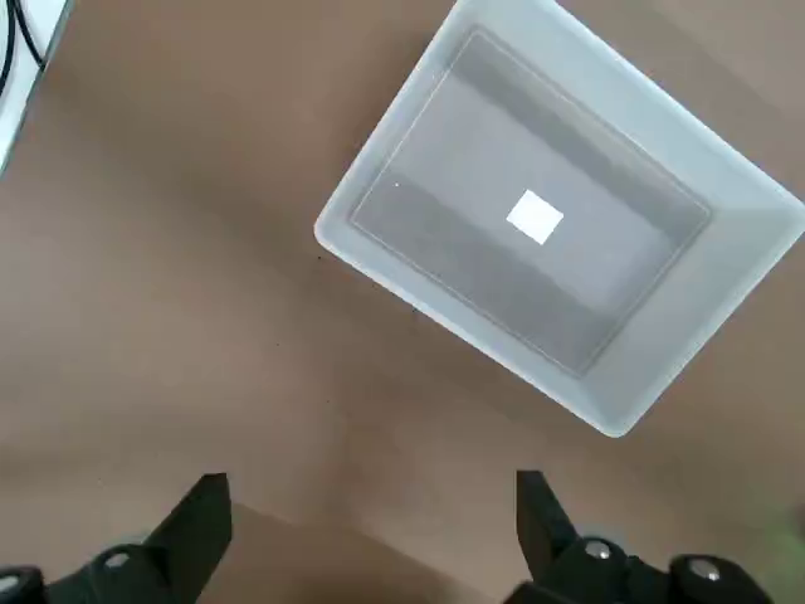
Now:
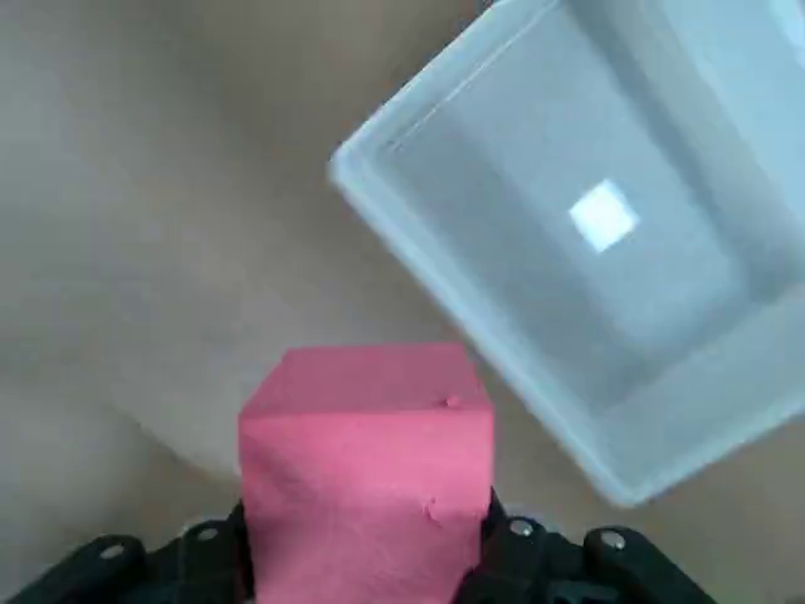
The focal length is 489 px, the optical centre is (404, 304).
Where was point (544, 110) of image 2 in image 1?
[463, 149]
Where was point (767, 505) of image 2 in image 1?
[757, 414]
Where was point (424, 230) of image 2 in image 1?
[400, 265]
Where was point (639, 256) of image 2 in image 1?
[573, 237]
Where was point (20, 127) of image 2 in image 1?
[75, 273]
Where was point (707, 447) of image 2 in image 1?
[669, 369]
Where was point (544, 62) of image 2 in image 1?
[452, 116]
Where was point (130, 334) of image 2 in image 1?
[188, 413]
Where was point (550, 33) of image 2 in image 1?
[450, 95]
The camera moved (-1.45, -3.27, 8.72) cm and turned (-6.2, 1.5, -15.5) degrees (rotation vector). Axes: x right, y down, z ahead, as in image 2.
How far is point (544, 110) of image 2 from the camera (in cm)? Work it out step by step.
Same point in image 1: (463, 149)
Lens distortion: small
Corrected for the turn = (463, 149) rotated by (6.2, -1.5, 15.5) degrees = (500, 111)
Parallax in x = 500 − 544 = -44 px
Pixels from centre = 500 − 404 = 96 px
Depth = (focal length × move right − pixels from centre × move ahead) / parallax = (489 × (-1.45) − 96 × 8.72) / (-44) = (-709.05 − 837.12) / (-44) = -1546.17 / (-44) = 35.1 cm
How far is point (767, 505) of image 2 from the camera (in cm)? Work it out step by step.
Same point in image 1: (757, 414)
Lens distortion: small
Corrected for the turn = (757, 414) rotated by (6.2, -1.5, 15.5) degrees = (696, 443)
Parallax in x = 696 − 767 = -71 px
Pixels from centre = 696 − 404 = 292 px
Depth = (focal length × move right − pixels from centre × move ahead) / parallax = (489 × (-1.45) − 292 × 8.72) / (-71) = (-709.05 − 2546.24) / (-71) = -3255.29 / (-71) = 45.8 cm
